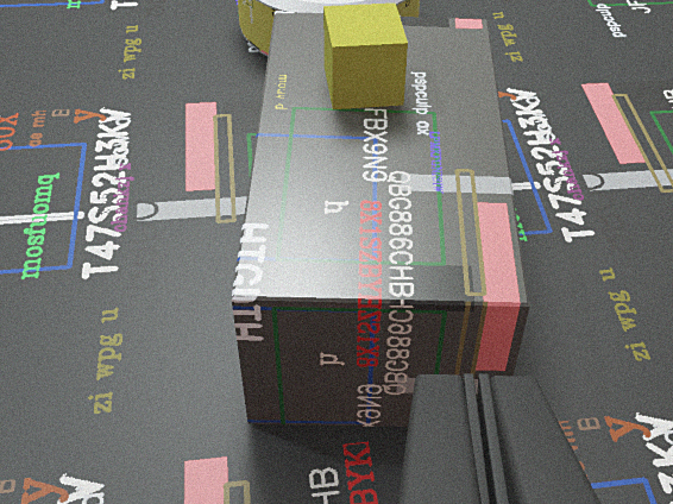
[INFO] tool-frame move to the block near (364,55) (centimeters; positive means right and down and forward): -2, -2, 17
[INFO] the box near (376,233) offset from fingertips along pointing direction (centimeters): 13
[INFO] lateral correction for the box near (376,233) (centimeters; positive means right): -2
